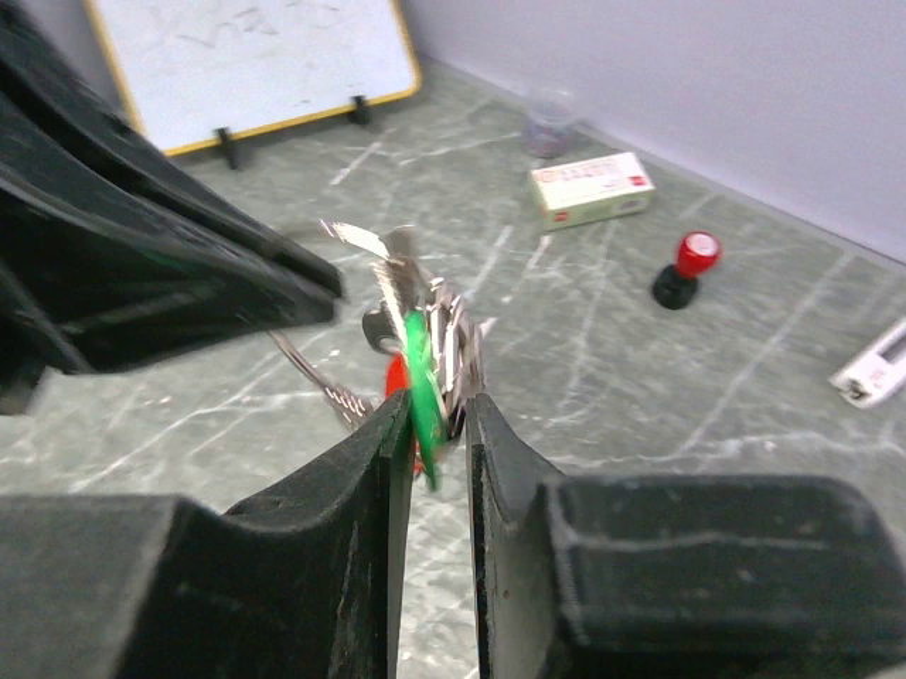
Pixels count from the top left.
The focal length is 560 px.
Determine how far the end effector tips are from the keys at 425,354. Answer in cm. Just the number. 1.4
